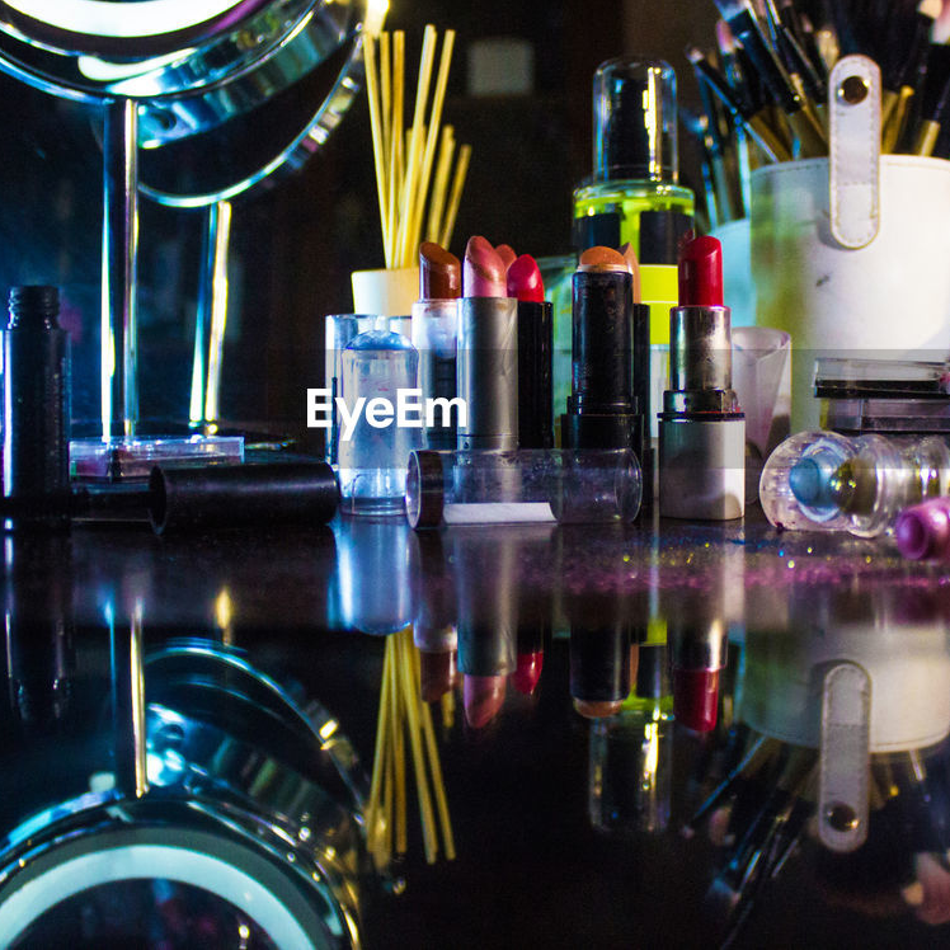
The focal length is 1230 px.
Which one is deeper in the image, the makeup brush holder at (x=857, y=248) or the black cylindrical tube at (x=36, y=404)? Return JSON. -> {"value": "makeup brush holder"}
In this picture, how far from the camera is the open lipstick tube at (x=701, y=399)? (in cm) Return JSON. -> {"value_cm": 37.9}
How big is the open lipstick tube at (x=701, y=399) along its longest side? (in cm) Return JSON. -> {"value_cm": 8.8}
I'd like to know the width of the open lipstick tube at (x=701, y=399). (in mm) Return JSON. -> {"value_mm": 22}
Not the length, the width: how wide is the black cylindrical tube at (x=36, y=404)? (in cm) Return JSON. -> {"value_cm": 2.0}
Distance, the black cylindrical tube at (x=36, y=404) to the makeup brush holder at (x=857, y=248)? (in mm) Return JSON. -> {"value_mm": 283}
